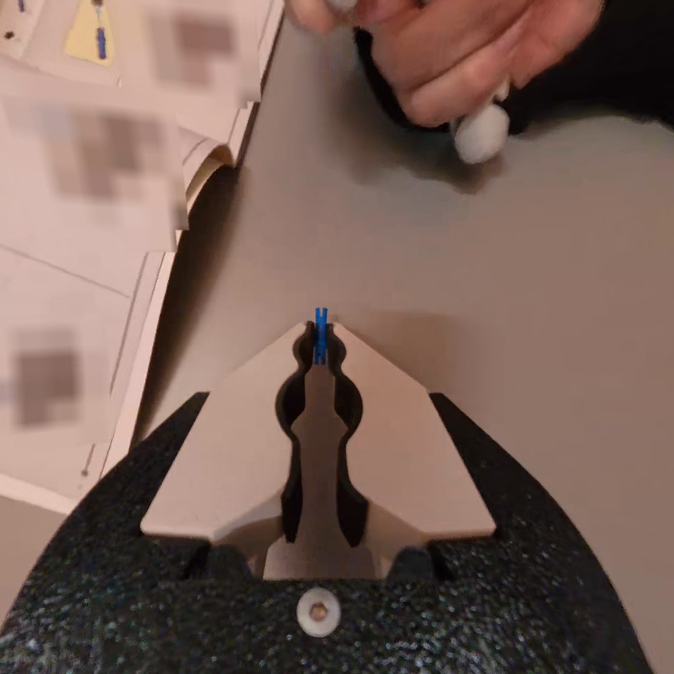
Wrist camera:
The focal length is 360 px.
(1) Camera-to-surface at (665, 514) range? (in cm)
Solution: Estimated at 18.5 centimetres.
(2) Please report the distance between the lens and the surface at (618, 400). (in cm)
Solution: The camera is 18.9 centimetres from the surface at (618, 400).
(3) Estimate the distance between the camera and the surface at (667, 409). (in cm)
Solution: Around 19.2 centimetres.
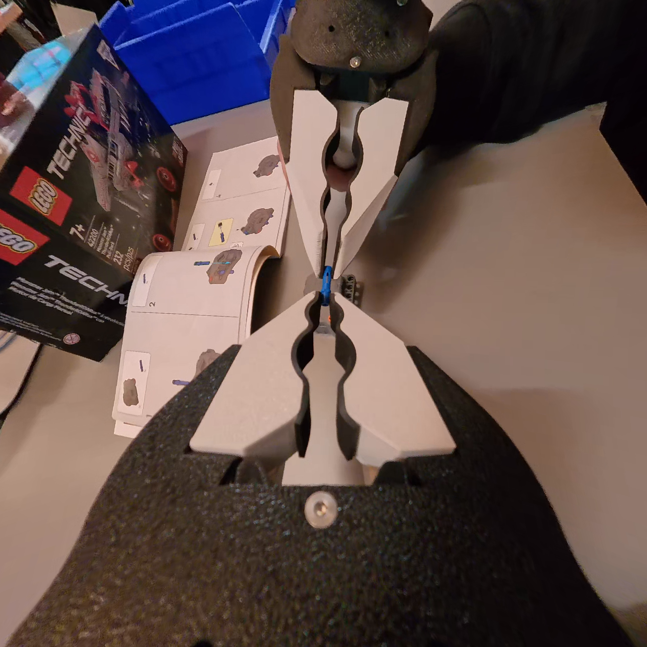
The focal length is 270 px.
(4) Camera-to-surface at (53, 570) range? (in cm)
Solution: Estimated at 20.3 centimetres.
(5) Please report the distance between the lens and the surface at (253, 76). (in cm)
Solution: The camera is 37.7 centimetres from the surface at (253, 76).
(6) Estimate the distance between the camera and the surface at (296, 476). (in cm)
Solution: Around 18.6 centimetres.
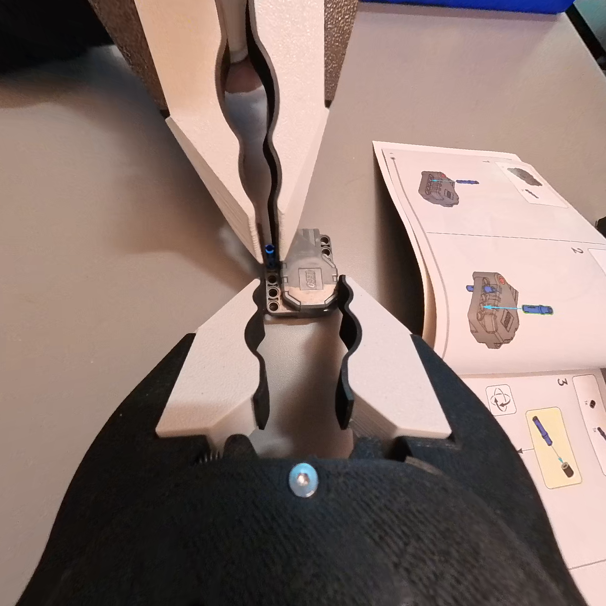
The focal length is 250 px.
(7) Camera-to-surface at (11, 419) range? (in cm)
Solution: Estimated at 12.2 centimetres.
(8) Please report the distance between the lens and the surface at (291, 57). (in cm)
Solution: The camera is 9.2 centimetres from the surface at (291, 57).
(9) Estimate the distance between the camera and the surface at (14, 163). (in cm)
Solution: Around 16.1 centimetres.
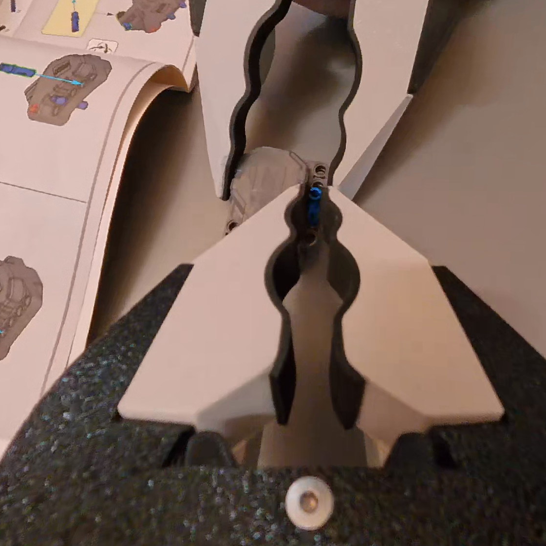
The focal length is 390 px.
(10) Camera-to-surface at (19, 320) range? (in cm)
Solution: Estimated at 16.9 centimetres.
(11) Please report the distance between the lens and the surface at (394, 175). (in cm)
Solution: The camera is 18.0 centimetres from the surface at (394, 175).
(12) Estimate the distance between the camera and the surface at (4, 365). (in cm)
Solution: Around 17.0 centimetres.
